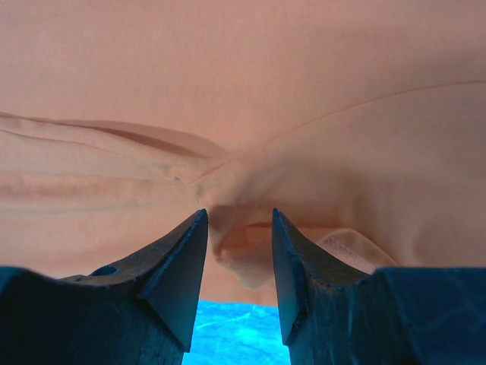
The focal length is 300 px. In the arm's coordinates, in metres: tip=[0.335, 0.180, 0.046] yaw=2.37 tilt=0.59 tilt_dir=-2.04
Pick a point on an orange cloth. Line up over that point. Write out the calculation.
Orange cloth: pixel (335, 113)
Going straight down, the gripper lands at: (248, 200)
Error right in the image ≈ 0.045 m
Error up in the image ≈ 0.049 m
Image right, in the arm's axes = (cos(yaw), sin(yaw)) = (cos(2.37), sin(2.37)) = (-0.717, 0.697)
Image up, in the arm's axes = (-sin(yaw), cos(yaw)) = (-0.697, -0.717)
Move = error right × image right + error up × image up = 0.045 × (-0.717, 0.697) + 0.049 × (-0.697, -0.717) = (-0.066, -0.004) m
New position = tip + move = (0.335, 0.180) + (-0.066, -0.004) = (0.269, 0.176) m
Distance to move = √((-0.066)² + (-0.004)²) = 0.066 m
Lined up before moving (within 0.02 m)? 0.066 ≥ 0.02, so no
